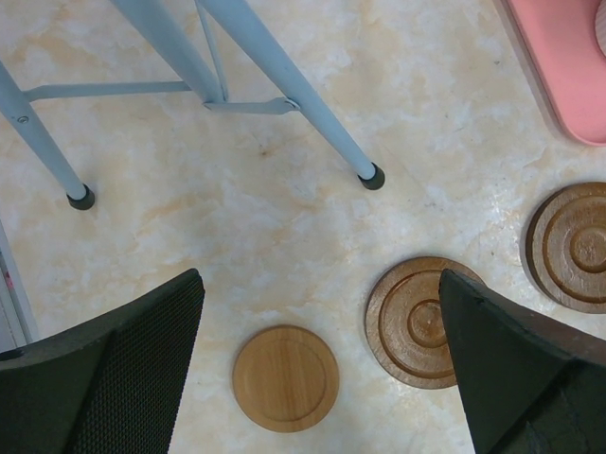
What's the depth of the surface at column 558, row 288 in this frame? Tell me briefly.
About 32.7 cm.
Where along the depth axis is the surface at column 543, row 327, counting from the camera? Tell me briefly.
The camera is 8.9 cm from the surface at column 543, row 327.
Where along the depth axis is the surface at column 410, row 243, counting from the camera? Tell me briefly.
I'd say 34.5 cm.
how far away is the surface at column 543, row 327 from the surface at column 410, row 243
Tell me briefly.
They're about 25.9 cm apart.
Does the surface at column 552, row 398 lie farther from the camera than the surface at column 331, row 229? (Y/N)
N
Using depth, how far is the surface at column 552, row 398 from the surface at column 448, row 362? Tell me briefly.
28.1 cm
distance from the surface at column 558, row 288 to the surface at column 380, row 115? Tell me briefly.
That's roughly 20.7 cm.
